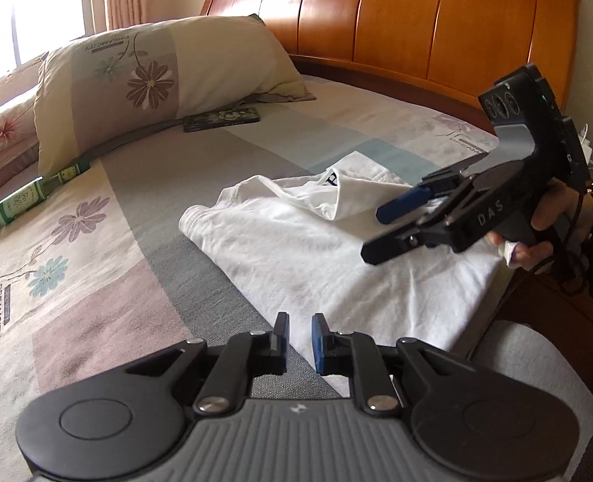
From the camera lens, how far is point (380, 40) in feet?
2.209

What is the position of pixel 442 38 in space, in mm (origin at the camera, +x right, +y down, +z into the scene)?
(377, -533, 540)

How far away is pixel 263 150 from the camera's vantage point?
0.455m

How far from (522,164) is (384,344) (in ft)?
0.533

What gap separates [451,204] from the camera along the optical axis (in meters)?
0.162

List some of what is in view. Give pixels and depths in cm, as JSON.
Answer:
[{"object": "pillow", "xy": [146, 79], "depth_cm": 47.1}]

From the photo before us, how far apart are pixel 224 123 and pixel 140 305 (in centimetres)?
43.3

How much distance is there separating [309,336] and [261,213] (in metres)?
0.152

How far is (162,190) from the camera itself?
380 mm

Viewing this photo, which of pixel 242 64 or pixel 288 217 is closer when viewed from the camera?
pixel 288 217

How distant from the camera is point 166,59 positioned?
0.485 m

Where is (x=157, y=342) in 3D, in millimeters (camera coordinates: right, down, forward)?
(-119, 85, 214)

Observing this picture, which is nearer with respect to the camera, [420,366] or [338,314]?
[420,366]

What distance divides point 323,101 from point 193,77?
0.315 m

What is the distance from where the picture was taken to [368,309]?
0.215 m

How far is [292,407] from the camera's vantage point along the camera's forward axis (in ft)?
0.182

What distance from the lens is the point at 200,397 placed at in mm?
60

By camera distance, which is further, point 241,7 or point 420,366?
point 241,7
